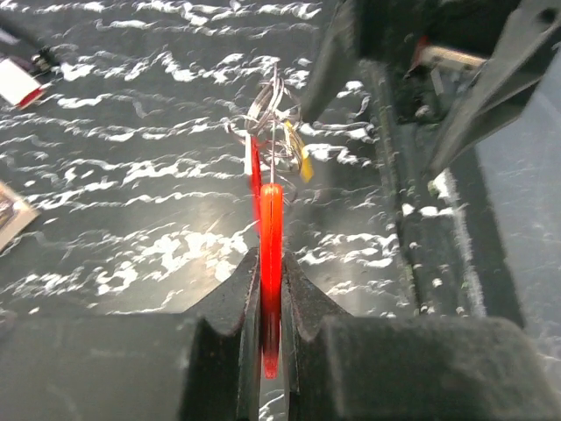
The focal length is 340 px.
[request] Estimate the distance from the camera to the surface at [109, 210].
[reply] 16.1 inches
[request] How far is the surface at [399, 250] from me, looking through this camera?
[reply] 16.4 inches
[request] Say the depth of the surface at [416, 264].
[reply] 16.3 inches
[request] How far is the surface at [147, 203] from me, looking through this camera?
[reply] 16.3 inches
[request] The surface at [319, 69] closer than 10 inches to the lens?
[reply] yep
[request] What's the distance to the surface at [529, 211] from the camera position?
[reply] 17.5 inches
